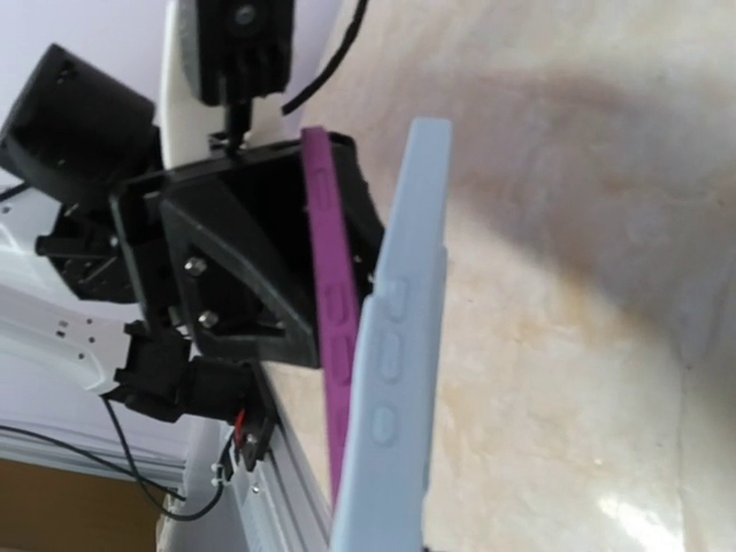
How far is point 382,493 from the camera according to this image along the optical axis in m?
0.08

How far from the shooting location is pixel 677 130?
19.9 centimetres

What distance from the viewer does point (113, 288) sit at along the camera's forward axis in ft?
1.06

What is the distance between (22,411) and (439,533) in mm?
710

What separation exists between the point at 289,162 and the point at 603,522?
171 mm

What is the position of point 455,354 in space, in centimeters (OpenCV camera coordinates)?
(4.8, 4.0, 29.8)

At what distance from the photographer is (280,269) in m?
0.17

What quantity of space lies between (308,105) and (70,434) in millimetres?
571

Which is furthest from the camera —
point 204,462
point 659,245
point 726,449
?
point 204,462

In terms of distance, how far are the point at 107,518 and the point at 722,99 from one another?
170.5 cm

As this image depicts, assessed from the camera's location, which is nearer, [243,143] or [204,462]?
[243,143]

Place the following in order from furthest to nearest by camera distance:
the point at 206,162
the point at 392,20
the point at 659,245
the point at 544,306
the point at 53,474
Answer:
the point at 53,474, the point at 392,20, the point at 544,306, the point at 206,162, the point at 659,245

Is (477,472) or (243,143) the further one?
(477,472)

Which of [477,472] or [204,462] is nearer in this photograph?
[477,472]

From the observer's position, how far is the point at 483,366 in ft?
0.90

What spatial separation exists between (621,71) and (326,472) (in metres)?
0.32

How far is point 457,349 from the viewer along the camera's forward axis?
29.8 centimetres

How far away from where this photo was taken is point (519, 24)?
0.31 m

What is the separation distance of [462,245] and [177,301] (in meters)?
0.16

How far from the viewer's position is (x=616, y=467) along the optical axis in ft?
0.62

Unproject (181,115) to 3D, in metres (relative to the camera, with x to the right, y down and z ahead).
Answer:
(-0.069, -0.061, 0.214)

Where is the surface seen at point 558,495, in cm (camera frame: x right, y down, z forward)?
(7.5, 8.4, 21.1)

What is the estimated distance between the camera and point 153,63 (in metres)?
0.68
